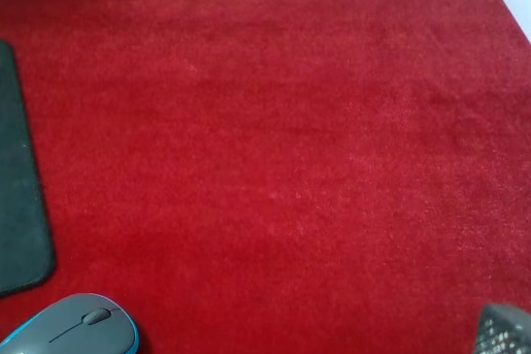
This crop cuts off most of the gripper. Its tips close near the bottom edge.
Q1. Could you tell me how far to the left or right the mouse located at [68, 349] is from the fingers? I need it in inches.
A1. Left: 3.0 in.

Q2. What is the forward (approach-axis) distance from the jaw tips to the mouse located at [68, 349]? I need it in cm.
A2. Approx. 19.3 cm.

